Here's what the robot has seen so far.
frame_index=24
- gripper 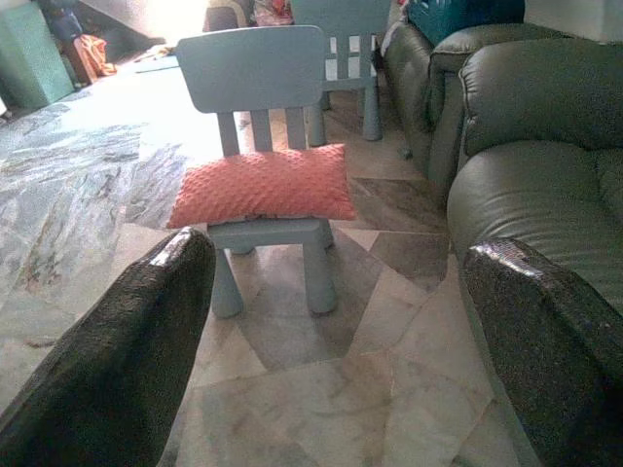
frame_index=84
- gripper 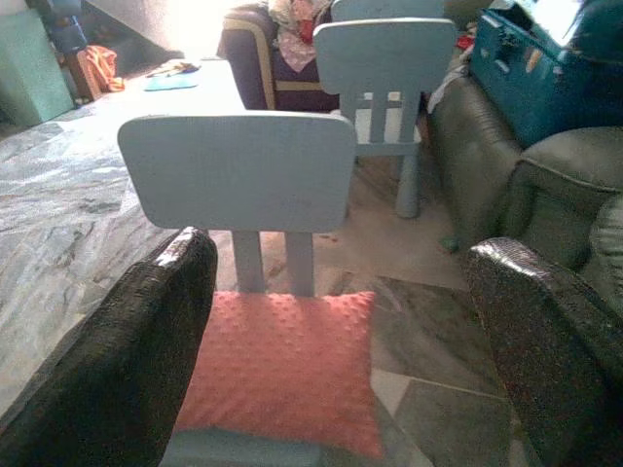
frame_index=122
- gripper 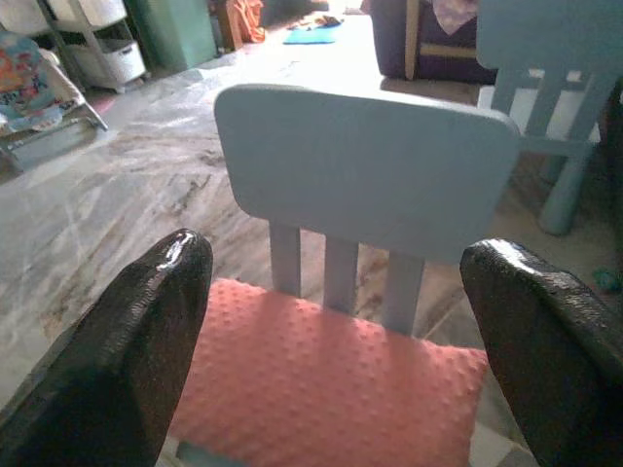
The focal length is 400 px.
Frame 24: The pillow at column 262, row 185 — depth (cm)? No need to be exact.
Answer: 90 centimetres.
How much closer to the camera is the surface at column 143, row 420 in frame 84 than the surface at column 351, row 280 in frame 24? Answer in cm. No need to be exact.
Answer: 110 centimetres.
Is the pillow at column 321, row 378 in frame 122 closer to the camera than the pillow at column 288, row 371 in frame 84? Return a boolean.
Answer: True
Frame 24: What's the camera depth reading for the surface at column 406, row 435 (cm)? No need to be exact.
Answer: 83 centimetres.
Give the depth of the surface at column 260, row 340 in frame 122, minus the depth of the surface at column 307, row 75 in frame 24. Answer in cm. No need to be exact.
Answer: -46 centimetres.
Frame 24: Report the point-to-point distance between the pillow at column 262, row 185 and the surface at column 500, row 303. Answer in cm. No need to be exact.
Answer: 84 centimetres.
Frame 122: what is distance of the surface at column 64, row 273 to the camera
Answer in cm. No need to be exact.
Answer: 119 centimetres.
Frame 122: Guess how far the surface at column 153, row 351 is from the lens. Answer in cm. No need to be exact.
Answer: 7 centimetres.
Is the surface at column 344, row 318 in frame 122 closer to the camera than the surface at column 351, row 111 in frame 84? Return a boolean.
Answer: True
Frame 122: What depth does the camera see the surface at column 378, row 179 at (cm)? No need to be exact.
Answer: 47 centimetres.
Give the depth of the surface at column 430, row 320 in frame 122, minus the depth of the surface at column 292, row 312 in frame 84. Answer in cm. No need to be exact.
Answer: 33 centimetres.
